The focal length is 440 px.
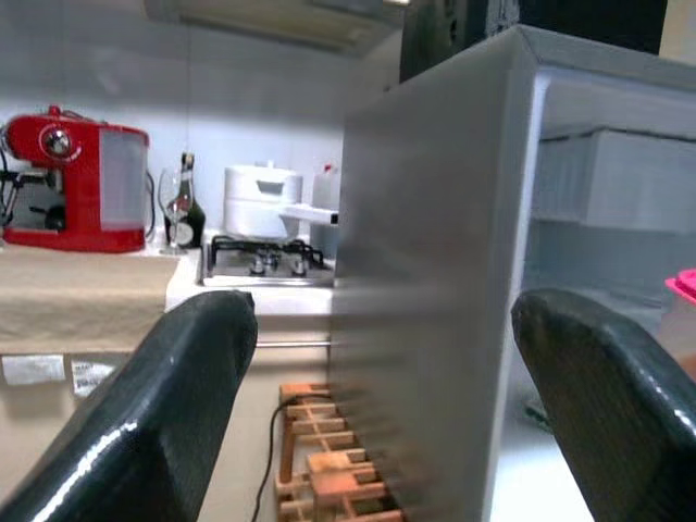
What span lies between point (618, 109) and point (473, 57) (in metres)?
0.143

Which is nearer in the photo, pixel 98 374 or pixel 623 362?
pixel 623 362

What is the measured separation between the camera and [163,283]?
29.79 inches

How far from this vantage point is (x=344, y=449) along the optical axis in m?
0.647

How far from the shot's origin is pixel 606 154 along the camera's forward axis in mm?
478

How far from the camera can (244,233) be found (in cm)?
100.0

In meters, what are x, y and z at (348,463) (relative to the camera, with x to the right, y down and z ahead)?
(-0.007, 0.273, 0.597)

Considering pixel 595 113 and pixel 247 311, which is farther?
pixel 595 113

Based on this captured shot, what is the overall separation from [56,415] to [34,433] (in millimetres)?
38

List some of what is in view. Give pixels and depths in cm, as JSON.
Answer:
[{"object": "red machine", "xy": [76, 181], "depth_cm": 90.2}]

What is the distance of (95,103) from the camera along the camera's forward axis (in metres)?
1.057

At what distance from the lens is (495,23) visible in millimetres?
504

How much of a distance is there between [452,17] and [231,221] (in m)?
0.646

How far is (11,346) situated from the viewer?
0.616 metres

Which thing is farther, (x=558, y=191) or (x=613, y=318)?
(x=558, y=191)

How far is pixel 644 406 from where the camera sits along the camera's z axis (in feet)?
0.202

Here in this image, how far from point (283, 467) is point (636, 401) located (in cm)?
78.7

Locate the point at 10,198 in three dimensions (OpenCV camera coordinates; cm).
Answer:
(-71.6, -13.0, 91.9)
